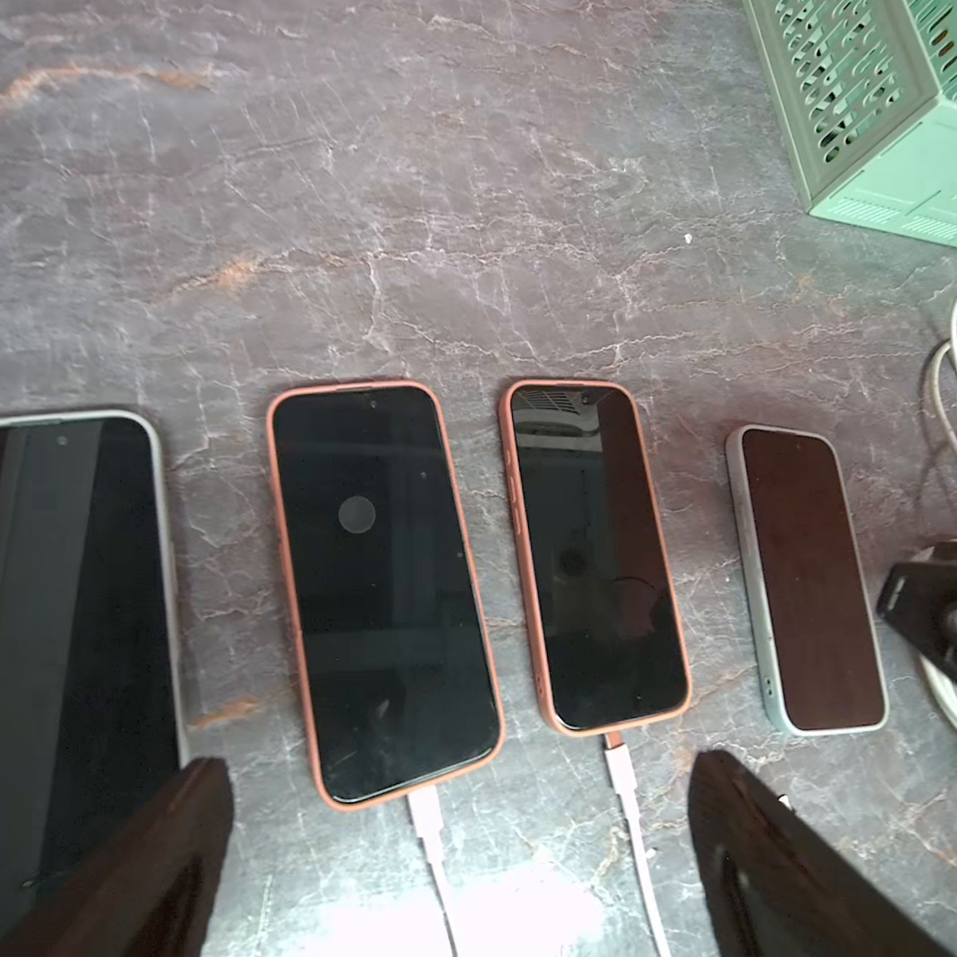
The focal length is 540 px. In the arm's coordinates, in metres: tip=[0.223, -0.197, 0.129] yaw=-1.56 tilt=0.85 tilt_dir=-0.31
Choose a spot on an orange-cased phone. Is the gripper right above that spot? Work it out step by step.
Orange-cased phone: pixel (383, 383)
Going straight down, the gripper lands at: (353, 719)
Error right in the image ≈ 0.004 m
Error up in the image ≈ 0.127 m
Image right, in the arm's axes = (cos(yaw), sin(yaw)) = (cos(-1.56), sin(-1.56)) = (0.011, -1.000)
Image up, in the arm's axes = (-sin(yaw), cos(yaw)) = (1.000, 0.011)
Move = error right * image right + error up * image up = 0.004 * (0.011, -1.000) + 0.127 * (1.000, 0.011) = (0.127, -0.003) m
Goal = tip + move = (0.223, -0.197) + (0.127, -0.003) = (0.350, -0.200) m
Length of the move = sqrt(0.127^2 + (-0.003)^2) = 0.127 m
Lined up (within 0.02 m)? 0.127 >= 0.02, so no
